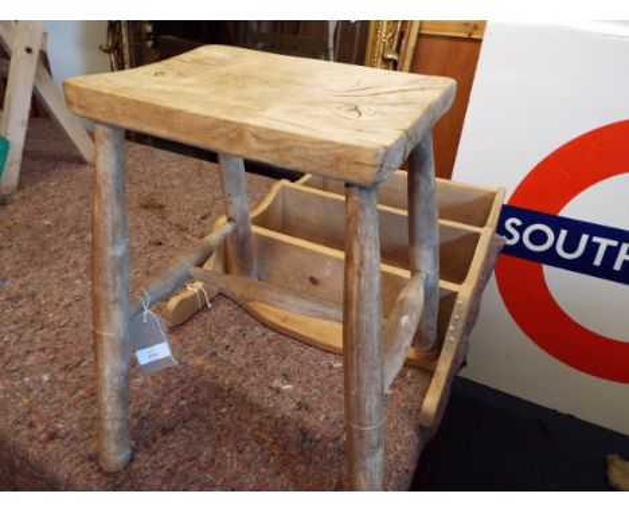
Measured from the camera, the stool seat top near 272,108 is 26.4 in away.
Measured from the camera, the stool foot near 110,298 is 29.8 in away.
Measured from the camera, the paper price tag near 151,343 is 34.0 in away.
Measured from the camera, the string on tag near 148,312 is 33.5 in away.
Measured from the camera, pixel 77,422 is 34.6 in away.
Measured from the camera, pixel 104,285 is 29.7 in away.
